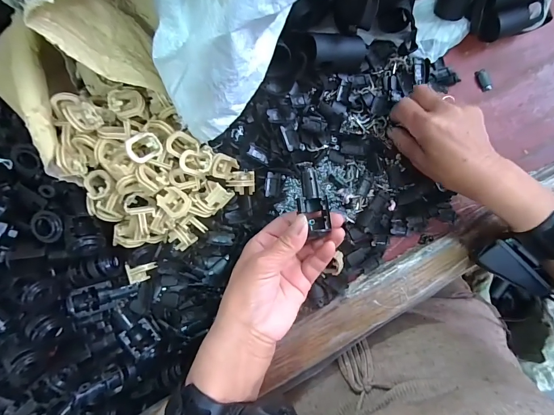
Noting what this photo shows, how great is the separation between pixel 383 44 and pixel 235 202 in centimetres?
22.4

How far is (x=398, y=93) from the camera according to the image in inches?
12.75

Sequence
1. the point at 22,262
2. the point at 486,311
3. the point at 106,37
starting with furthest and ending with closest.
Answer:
the point at 486,311, the point at 22,262, the point at 106,37

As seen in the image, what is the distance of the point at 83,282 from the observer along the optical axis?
301 mm

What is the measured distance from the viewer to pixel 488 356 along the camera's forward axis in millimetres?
326

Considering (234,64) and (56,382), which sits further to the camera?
(56,382)

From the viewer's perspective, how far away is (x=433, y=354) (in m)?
0.315

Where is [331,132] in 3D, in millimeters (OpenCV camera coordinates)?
(57, -76, 319)

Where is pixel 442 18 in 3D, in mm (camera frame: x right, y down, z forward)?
(180, -205, 329)

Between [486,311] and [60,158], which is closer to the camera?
[60,158]

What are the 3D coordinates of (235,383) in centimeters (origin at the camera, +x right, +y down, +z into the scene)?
(-2.9, 13.0, 24.6)

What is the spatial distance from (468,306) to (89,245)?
437 mm

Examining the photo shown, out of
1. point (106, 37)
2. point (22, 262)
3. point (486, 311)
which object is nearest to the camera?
point (106, 37)

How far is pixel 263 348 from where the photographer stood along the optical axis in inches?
9.92

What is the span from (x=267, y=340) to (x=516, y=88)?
0.372m

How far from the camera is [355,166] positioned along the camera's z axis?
1.084 ft

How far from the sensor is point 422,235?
32.9cm

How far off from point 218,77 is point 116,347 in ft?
0.854

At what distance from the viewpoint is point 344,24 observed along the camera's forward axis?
29.3cm

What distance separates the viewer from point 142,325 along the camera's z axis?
0.320m

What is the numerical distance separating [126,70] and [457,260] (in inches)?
13.55

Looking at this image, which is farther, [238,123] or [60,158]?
[238,123]

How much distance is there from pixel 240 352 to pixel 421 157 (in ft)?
0.751
